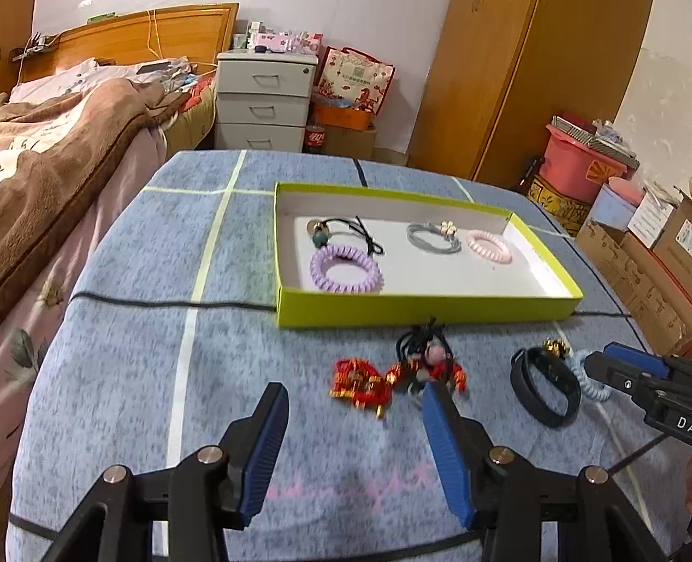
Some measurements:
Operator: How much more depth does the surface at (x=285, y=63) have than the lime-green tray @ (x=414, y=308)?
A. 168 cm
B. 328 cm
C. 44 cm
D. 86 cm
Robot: D
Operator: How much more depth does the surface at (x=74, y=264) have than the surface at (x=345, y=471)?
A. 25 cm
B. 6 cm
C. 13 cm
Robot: A
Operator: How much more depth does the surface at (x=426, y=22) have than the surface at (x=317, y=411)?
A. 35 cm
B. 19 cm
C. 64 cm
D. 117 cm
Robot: D
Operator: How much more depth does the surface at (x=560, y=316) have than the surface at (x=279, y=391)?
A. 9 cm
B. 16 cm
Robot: B
